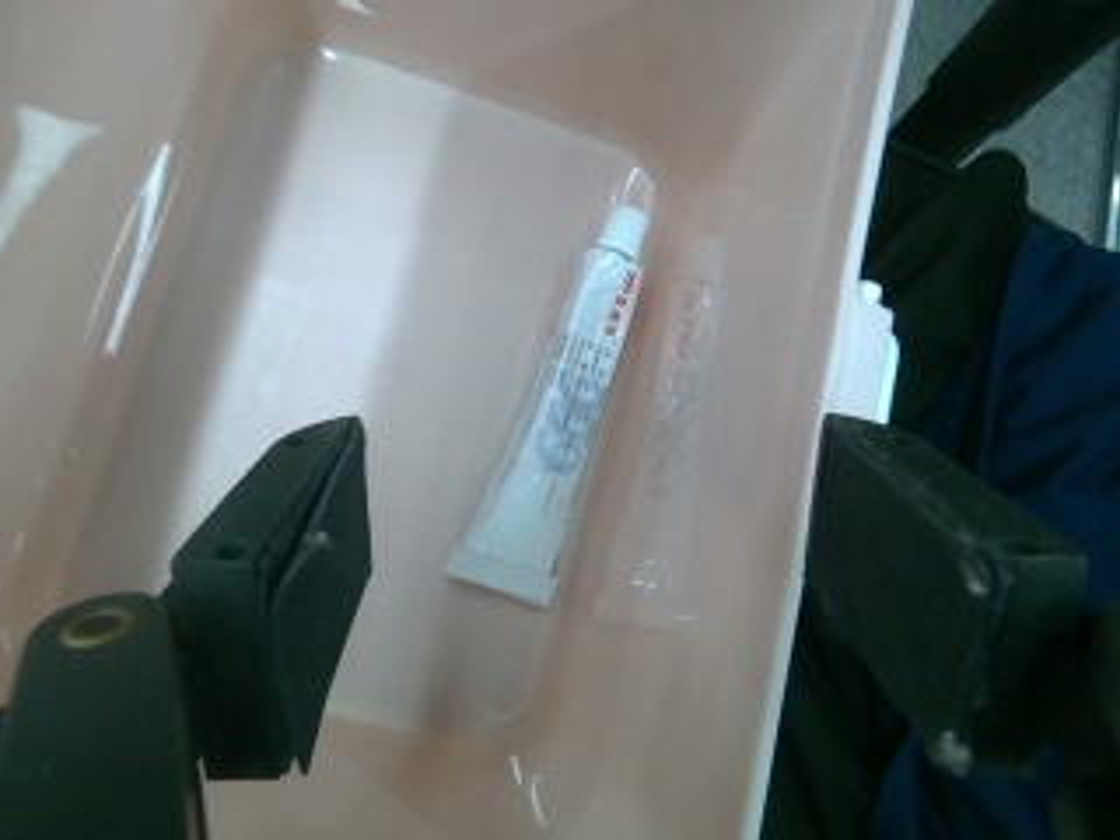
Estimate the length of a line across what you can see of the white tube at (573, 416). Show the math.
Real size ≈ 11.6 cm
Edge pixels: (496, 591), (640, 264)
Size in the image = √((640 − 496)² + (591 − 264)²) = 357 px
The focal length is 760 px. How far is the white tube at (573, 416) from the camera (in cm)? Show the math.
Distance from the camera = focal length × real size ÷ size in the image = 760 × 11.6 ÷ 357 = 24.7 cm
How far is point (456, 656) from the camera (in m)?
0.239
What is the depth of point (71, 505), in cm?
21.9
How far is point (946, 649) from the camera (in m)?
0.074
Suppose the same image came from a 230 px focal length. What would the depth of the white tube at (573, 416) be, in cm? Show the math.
Distance from the camera = focal length × real size ÷ size in the image = 230 × 11.6 ÷ 357 = 7.5 cm
